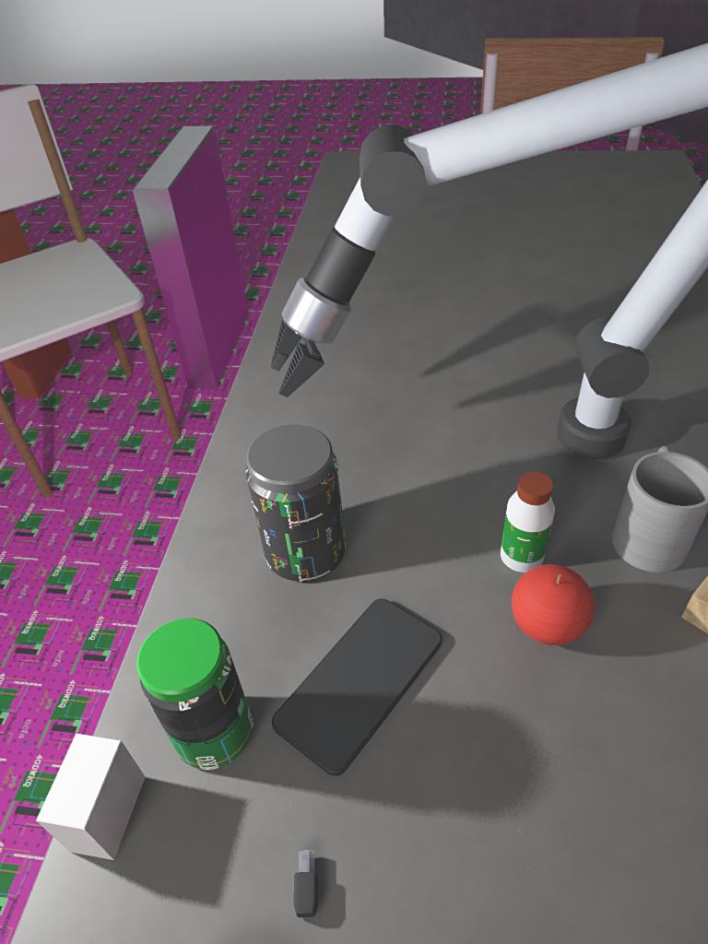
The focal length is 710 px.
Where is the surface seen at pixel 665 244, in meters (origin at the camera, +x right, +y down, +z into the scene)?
(0.288, -0.210, 0.652)

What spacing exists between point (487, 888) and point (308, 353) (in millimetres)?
475

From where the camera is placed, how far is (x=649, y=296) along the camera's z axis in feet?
2.19

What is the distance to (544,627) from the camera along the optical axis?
598 millimetres

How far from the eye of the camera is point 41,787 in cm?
135.6

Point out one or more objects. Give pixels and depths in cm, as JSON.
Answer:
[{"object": "phone", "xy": [356, 686], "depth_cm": 60.8}]

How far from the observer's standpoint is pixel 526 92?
5.923ft

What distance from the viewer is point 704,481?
0.65 metres

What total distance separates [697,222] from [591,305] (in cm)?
39.4

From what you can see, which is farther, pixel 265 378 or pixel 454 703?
pixel 265 378

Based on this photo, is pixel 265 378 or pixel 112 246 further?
pixel 112 246

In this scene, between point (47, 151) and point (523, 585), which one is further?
point (47, 151)

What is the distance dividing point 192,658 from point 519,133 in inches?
19.61

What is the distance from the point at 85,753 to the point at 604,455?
0.59 metres

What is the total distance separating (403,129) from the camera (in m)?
0.65

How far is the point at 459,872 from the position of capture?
0.51m

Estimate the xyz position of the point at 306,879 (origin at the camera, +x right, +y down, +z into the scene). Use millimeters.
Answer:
(-34, 289, 499)

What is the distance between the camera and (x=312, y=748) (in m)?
0.57
